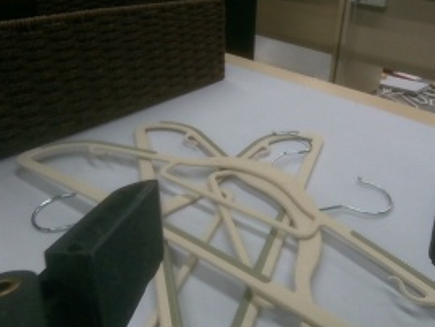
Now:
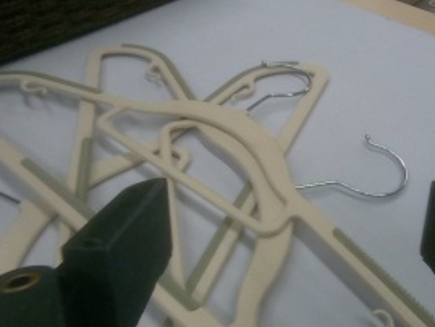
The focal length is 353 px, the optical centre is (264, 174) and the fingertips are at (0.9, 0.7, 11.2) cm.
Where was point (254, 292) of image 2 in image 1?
[305, 272]
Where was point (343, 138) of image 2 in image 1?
[342, 179]
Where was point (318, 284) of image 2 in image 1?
[346, 268]
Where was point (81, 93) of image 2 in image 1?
[140, 154]
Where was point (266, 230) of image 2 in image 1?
[303, 234]
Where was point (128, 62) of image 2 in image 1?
[167, 134]
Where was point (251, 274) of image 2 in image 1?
[300, 262]
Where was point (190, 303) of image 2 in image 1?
[262, 278]
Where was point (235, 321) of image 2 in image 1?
[296, 290]
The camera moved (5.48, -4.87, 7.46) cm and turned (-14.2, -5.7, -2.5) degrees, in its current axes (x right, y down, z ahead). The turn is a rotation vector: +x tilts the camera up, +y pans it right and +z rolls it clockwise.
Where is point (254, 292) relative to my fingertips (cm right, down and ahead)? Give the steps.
Match in image 1: (305, 272)
Lens distortion: small
Corrected for the turn = (305, 272) rotated by (14.2, 5.7, 2.5) degrees = (337, 185)
Disparity in y = 185 - 292 = -107 px
Pixels from centre = 185 - 174 = 11 px
Depth = (focal length * move down - pixels from centre * move ahead) / disparity = (353 * (-4.87) - 11 * 7.46) / (-107) = (-1719.11 - 82.06) / (-107) = -1801.17 / (-107) = 16.8 cm
Right of the camera = (x - centre x) * depth / focal length = (254 - 264) * 16.8 / 353 = -0.5 cm
Down from the camera = (y - centre y) * depth / focal length = (292 - 174) * 16.8 / 353 = 5.6 cm
From the fingertips = (right, down, depth) - fingertips = (-0.5, 5.6, 16.8) - (0.9, 0.7, 11.2) = (-1.4, 4.9, 5.6) cm
Between the fingers? no
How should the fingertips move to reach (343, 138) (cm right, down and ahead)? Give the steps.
Match in image 1: (342, 179)
Lens distortion: small
Corrected for the turn = (342, 179) rotated by (14.2, 5.7, 2.5) degrees = (384, 93)
Disparity in y = 93 - 138 = -45 px
Pixels from centre = 93 - 174 = -81 px
Depth = (focal length * move down - pixels from centre * move ahead) / disparity = (353 * (-4.87) - (-81) * 7.46) / (-45) = (-1719.11 - (-604.26)) / (-45) = -1114.85 / (-45) = 24.8 cm
Right of the camera = (x - centre x) * depth / focal length = (343 - 264) * 24.8 / 353 = 5.6 cm
Down from the camera = (y - centre y) * depth / focal length = (138 - 174) * 24.8 / 353 = -2.5 cm
From the fingertips = (right, down, depth) - fingertips = (5.6, -2.5, 24.8) - (0.9, 0.7, 11.2) = (4.7, -3.2, 13.6) cm
Between the fingers? no
